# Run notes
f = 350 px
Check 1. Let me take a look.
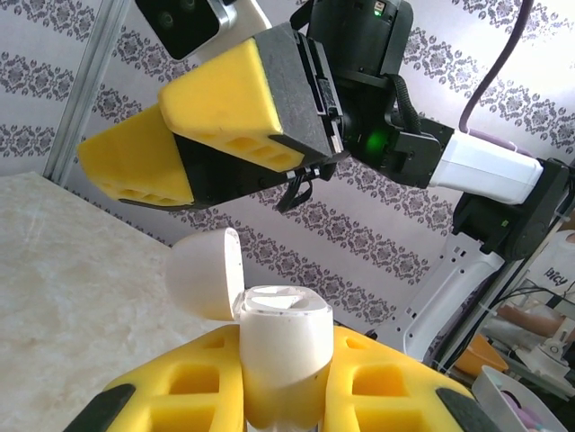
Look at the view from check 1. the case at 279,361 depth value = 2.7 inches
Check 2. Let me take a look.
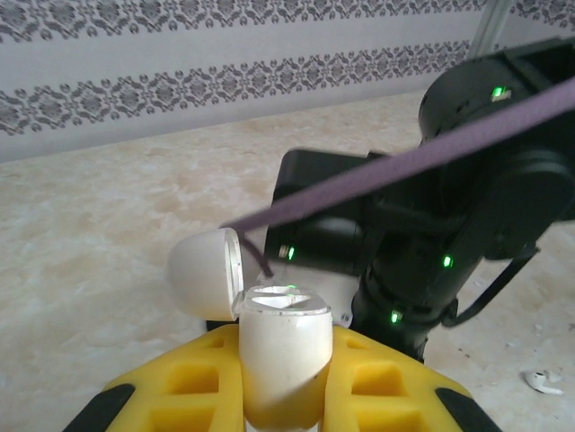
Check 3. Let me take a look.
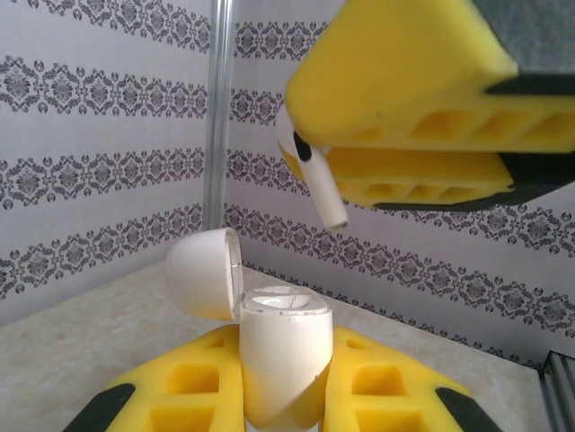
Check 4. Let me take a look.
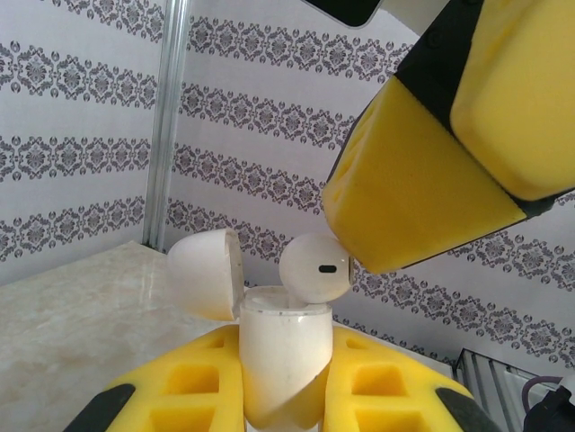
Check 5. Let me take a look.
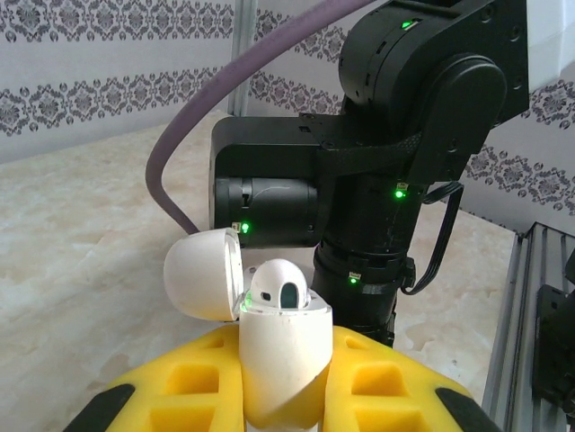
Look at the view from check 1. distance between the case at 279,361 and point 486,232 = 17.7 inches
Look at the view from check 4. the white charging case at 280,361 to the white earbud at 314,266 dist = 0.8 inches
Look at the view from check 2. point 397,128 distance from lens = 28.0 inches
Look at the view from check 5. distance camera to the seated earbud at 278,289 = 2.9 inches
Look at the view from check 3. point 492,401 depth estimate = 18.7 inches
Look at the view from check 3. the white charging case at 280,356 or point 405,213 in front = the white charging case at 280,356
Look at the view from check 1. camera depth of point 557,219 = 17.0 inches
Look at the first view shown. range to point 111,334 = 19.0 inches
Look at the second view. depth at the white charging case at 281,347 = 2.6 inches
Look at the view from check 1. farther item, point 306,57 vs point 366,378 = point 306,57
